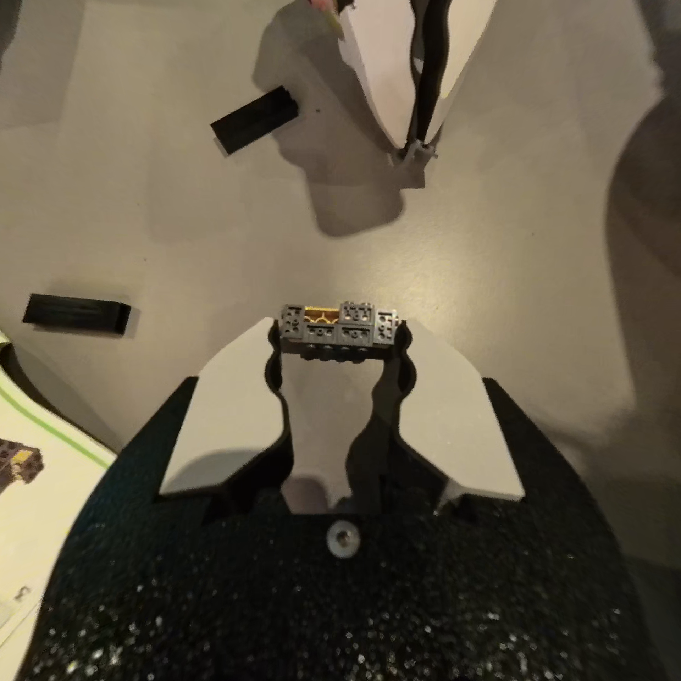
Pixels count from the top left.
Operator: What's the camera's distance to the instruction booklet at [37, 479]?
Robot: Approximately 5 inches.
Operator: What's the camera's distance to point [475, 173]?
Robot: Approximately 6 inches.
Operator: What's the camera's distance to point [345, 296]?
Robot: Approximately 6 inches.
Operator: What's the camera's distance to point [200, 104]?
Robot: Approximately 7 inches.
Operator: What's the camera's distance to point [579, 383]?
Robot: Approximately 5 inches.
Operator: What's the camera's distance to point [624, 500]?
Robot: Approximately 5 inches.
